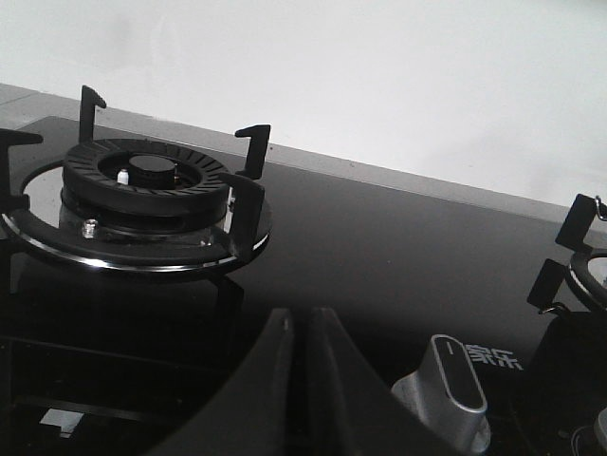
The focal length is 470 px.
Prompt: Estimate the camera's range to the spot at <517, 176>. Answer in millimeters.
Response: Around 616 mm.

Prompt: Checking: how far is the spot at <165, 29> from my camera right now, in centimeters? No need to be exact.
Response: Around 53 cm.

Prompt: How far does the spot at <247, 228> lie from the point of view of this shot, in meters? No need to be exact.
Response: Around 0.27 m.

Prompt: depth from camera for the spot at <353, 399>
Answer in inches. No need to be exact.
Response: Around 3 in.

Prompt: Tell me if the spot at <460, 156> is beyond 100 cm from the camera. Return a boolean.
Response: False

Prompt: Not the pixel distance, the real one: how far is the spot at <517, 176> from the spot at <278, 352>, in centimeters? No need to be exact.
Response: Around 60 cm.

